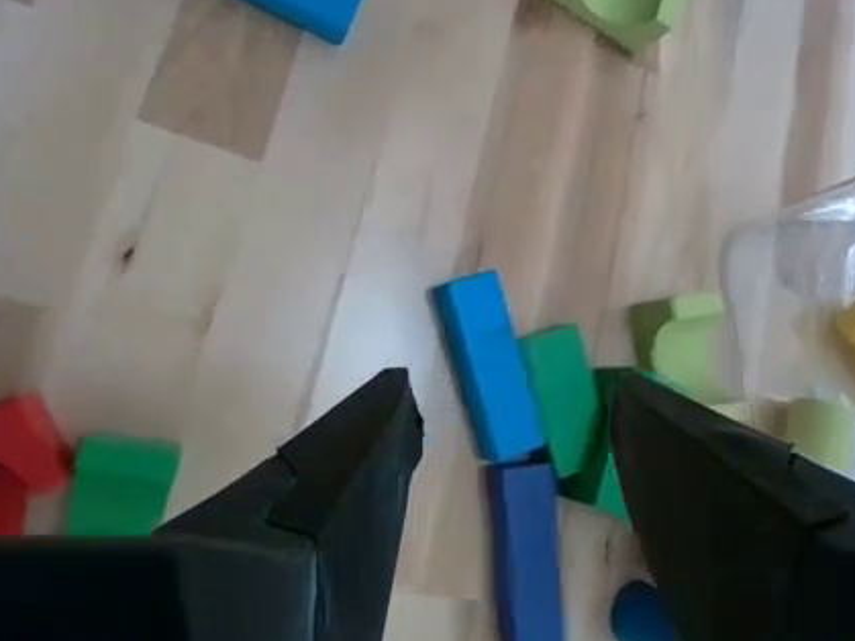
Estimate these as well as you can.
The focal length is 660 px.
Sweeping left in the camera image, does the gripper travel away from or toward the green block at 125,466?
toward
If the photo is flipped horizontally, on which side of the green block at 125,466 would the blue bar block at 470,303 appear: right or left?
left
